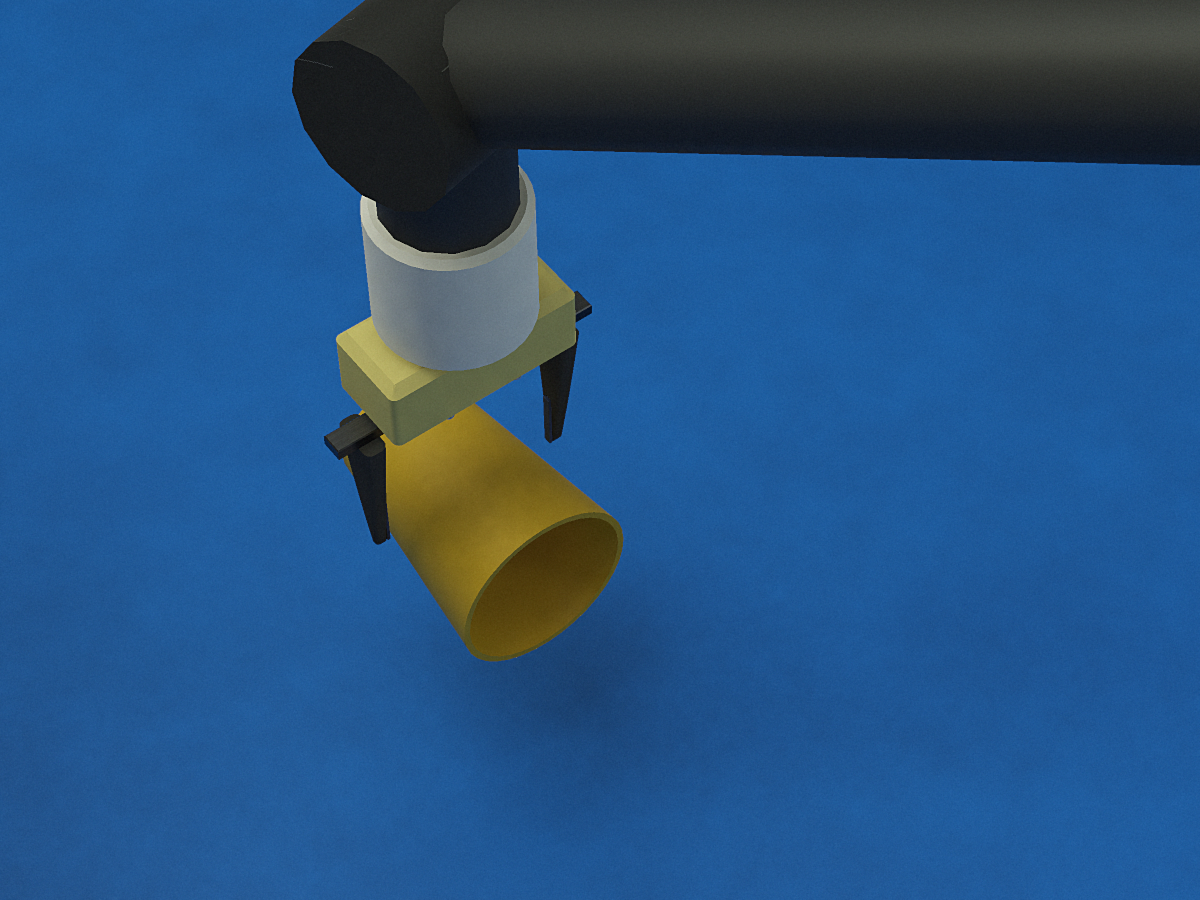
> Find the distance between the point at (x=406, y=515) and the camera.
The camera is 1.28 m from the point at (x=406, y=515).
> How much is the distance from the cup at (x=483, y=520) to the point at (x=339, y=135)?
Estimated: 0.23 m.
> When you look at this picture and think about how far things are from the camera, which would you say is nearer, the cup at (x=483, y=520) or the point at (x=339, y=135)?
the point at (x=339, y=135)
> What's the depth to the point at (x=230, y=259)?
The camera is 1.62 m from the point at (x=230, y=259).
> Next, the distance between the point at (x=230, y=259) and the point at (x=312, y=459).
0.16 m
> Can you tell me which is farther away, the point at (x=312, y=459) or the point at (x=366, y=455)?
The more distant is the point at (x=312, y=459).
